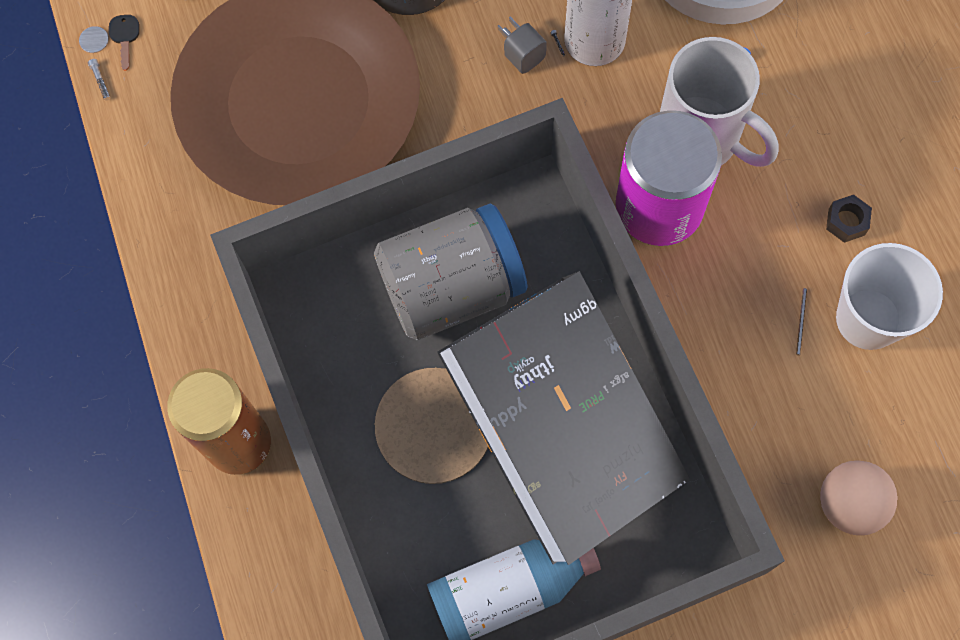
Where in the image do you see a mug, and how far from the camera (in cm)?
[719,91], 116.6 cm

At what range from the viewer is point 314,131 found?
46.62 inches

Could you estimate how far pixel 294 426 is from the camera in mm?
1035

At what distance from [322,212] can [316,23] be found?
20.9cm

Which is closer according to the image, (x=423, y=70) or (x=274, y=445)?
(x=274, y=445)

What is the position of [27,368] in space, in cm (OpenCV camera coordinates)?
(-64.9, 7.0, 198.6)

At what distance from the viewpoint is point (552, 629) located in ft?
3.467

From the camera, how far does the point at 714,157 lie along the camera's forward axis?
1.054m

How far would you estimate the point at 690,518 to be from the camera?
1080 millimetres

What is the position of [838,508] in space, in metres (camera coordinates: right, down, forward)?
(0.268, 0.141, 1.037)

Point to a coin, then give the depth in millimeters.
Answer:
[93,39], 1217 millimeters

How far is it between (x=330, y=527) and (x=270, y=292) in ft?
0.745

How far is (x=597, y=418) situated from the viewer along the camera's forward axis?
1027 millimetres

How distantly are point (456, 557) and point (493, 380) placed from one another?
16.3 centimetres

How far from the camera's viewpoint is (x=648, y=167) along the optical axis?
3.454 ft

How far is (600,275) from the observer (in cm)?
114.1

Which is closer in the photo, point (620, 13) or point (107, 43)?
point (620, 13)

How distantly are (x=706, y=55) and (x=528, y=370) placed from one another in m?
0.308

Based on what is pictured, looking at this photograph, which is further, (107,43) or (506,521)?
(107,43)
